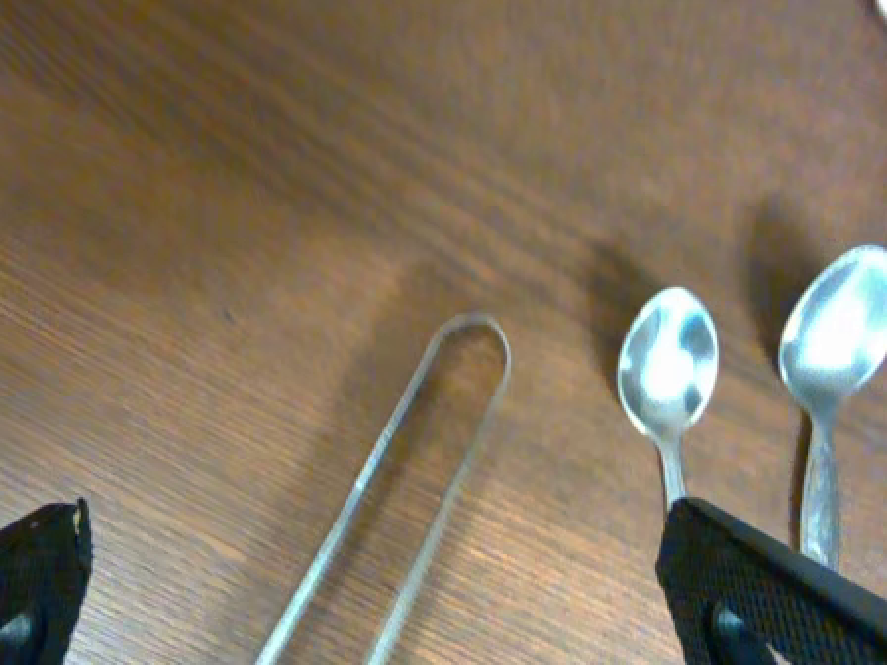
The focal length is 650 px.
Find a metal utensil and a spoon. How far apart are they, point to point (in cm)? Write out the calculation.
Metal utensil: pixel (476, 319), depth ≈ 19.0 cm
Spoon: pixel (668, 359), depth ≈ 17.3 cm
Gap in the image plane ≈ 5.1 cm
Depth gap = 19.0 − 17.3 = 1.7 cm
Total distance = √(gap in the image plane² + depth gap²) = √(5.1² + 1.7²) = 5.4 cm
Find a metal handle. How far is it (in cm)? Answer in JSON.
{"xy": [818, 513], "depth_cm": 17.7}
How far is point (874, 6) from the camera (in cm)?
20.3
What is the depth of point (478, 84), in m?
0.20
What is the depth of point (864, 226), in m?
0.19
